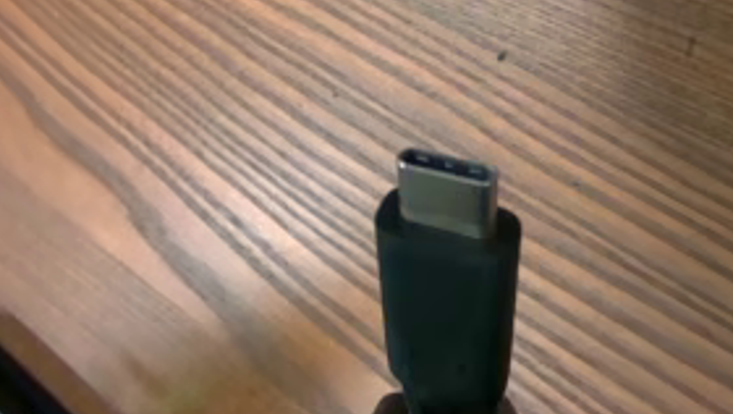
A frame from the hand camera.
Q: How far away does the surface at (517, 100) sit from the point where this was shot?
[1] 48.7 centimetres
[2] 24.8 centimetres
[3] 187.5 centimetres
[4] 95.5 centimetres
A: 2
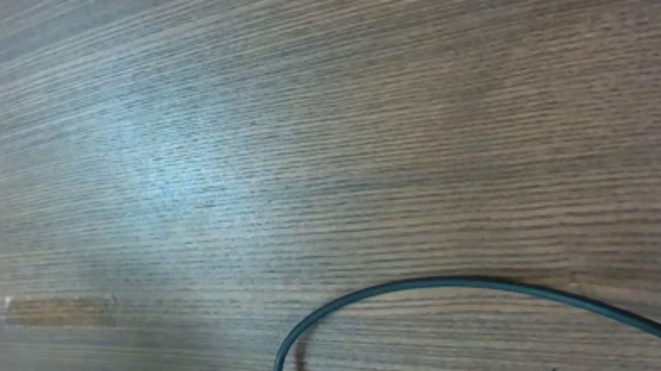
Q: How far away does the surface at (188, 268) sit from the point where this was shot?
[1] 36.7 centimetres
[2] 25.9 centimetres
A: 2
